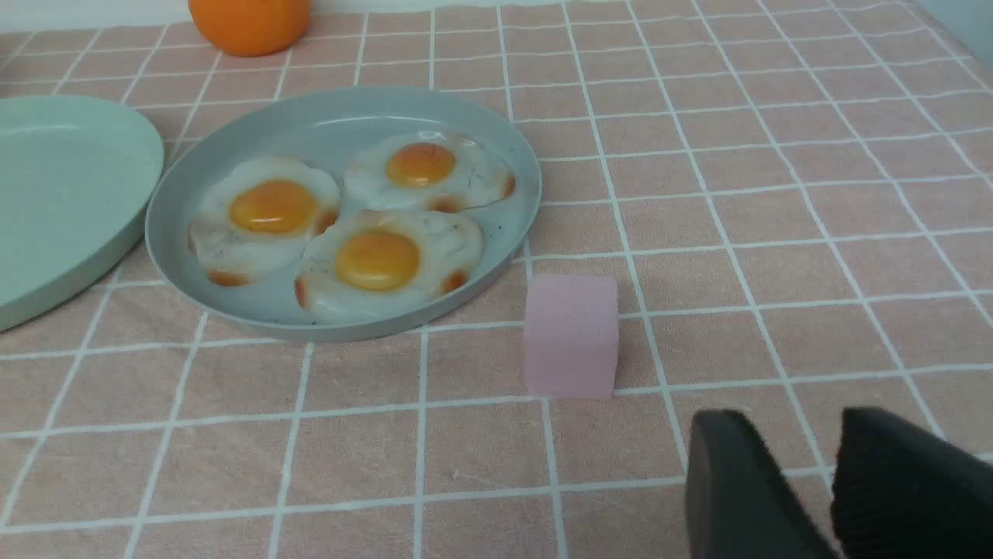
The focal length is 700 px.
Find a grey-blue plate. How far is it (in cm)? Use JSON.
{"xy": [315, 126], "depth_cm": 39.9}
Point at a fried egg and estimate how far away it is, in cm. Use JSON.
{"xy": [270, 206], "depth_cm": 34.3}
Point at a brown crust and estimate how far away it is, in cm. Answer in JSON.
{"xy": [226, 278], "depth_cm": 31.8}
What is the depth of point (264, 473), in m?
0.254
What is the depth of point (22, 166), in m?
0.384
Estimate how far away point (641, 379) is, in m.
0.279
